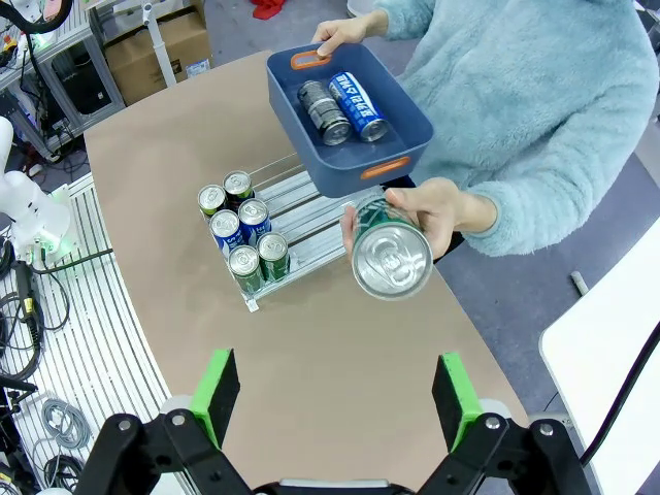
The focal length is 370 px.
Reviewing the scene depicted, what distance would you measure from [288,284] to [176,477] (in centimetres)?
51.7

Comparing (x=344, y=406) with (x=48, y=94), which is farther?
(x=48, y=94)

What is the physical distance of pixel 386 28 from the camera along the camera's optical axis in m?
0.616

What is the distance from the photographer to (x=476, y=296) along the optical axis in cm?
173.2

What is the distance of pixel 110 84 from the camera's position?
1567mm

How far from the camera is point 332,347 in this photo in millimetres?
694

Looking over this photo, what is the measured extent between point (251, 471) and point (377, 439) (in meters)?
0.247

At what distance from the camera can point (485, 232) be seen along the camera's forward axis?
444mm

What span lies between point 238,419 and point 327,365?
198mm

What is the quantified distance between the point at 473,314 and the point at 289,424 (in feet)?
4.336

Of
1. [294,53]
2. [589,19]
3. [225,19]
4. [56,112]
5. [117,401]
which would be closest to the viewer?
[589,19]

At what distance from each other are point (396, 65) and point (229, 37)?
1.166m

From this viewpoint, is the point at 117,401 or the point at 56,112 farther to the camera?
the point at 56,112

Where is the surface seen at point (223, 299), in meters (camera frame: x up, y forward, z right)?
(-0.089, 0.711, -0.209)

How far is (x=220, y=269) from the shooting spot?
0.733m

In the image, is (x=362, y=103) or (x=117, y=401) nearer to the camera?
(x=362, y=103)

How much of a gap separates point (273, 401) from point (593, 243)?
218.7 centimetres

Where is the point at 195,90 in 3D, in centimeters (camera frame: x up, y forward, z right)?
(45.1, 90.1, -36.4)

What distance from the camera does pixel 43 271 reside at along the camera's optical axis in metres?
0.776

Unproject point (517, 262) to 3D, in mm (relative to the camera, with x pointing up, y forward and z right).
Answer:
(-40, 1811, 1012)

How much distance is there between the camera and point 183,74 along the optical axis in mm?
1914

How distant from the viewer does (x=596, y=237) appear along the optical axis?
1.922 meters

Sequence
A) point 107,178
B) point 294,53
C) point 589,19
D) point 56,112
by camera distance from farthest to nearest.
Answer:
1. point 56,112
2. point 107,178
3. point 294,53
4. point 589,19
